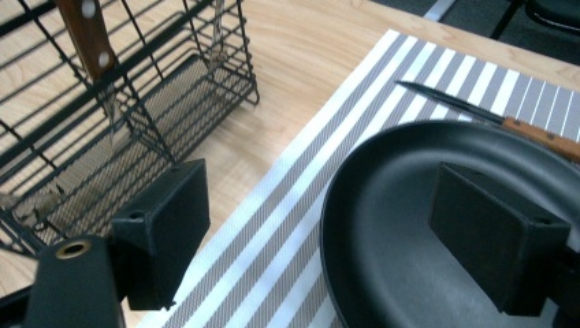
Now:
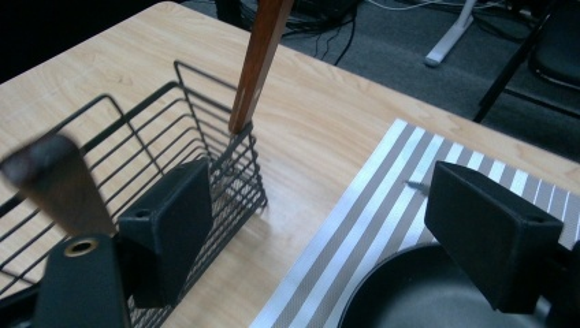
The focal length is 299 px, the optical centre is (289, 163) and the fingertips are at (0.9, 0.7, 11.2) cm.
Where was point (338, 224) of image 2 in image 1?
[330, 117]
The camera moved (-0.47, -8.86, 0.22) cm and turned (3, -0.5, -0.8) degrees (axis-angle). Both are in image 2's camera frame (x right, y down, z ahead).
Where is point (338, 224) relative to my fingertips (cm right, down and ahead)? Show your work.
In image 1: (330, 117)
Lens distortion: small
With the camera's turn undone = (330, 117) rotated by (-3, 0.5, 0.8) degrees = (333, 133)
Disparity in y = 133 − 224 = -91 px
Pixels from centre = 133 − 163 = -30 px
Depth = (focal length × move down − pixels from centre × move ahead) ÷ disparity = (299 × (-8.86) − (-30) × 0.22) ÷ (-91) = (-2649.14 − (-6.6)) ÷ (-91) = -2642.54 ÷ (-91) = 29.0 cm
Right of the camera = (x − centre x) × depth ÷ focal length = (338 − 289) × 29.0 ÷ 299 = 4.8 cm
Down from the camera = (y − centre y) × depth ÷ focal length = (224 − 163) × 29.0 ÷ 299 = 5.9 cm
From the fingertips = (right, down, depth) − fingertips = (4.8, 5.9, 29.0) − (0.9, 0.7, 11.2) = (3.9, 5.2, 17.8) cm
Would closing now pinch that exact spot? no
